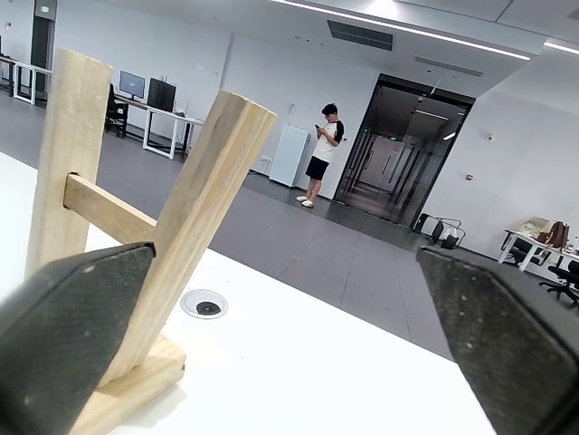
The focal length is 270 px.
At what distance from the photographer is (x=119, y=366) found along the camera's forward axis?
0.20 meters

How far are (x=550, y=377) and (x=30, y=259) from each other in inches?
12.56

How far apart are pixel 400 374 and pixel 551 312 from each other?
336mm

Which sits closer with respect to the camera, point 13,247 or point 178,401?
point 178,401

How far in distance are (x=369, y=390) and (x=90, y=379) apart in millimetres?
301

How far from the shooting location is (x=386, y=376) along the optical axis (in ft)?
1.07

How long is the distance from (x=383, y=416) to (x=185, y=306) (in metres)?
0.24

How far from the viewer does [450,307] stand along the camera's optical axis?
76 mm

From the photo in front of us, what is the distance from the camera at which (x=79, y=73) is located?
20.7 cm

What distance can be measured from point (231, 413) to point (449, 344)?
0.21 meters

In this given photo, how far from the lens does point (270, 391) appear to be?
10.13 inches

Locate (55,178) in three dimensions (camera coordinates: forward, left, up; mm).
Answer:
(218, 185, 43)

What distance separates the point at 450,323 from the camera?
7.7cm

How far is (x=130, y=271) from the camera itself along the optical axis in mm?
80

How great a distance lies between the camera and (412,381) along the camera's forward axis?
1.090ft

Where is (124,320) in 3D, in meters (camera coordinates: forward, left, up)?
(0.078, 0.047, -0.025)

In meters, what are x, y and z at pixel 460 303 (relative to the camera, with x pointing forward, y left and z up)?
(0.072, -0.045, -0.018)

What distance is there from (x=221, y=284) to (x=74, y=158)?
230 mm

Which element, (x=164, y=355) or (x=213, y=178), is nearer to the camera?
(x=213, y=178)

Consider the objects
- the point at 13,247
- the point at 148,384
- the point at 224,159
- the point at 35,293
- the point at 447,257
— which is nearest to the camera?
the point at 35,293

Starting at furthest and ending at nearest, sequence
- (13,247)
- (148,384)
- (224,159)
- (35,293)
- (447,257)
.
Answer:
(13,247) → (148,384) → (224,159) → (447,257) → (35,293)

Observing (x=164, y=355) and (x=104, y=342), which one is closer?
(x=104, y=342)

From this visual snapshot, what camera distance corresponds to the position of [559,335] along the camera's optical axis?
0.155 ft
